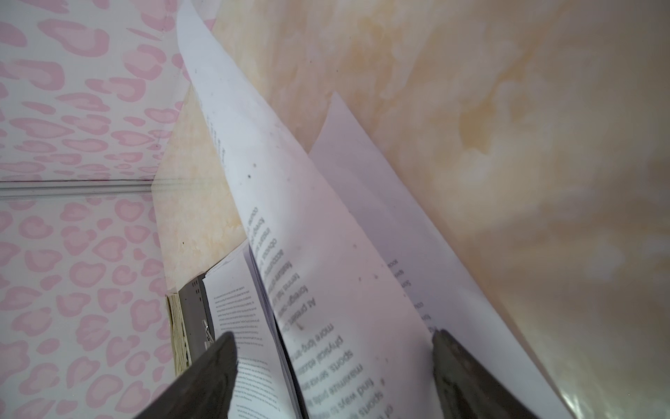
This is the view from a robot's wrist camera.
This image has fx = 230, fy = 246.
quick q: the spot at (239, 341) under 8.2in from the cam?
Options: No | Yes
No
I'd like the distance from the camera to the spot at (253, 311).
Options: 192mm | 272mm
272mm
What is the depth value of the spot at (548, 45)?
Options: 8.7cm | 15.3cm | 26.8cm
8.7cm
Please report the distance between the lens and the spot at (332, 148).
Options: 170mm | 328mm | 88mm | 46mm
170mm
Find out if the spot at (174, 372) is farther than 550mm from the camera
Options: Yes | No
Yes
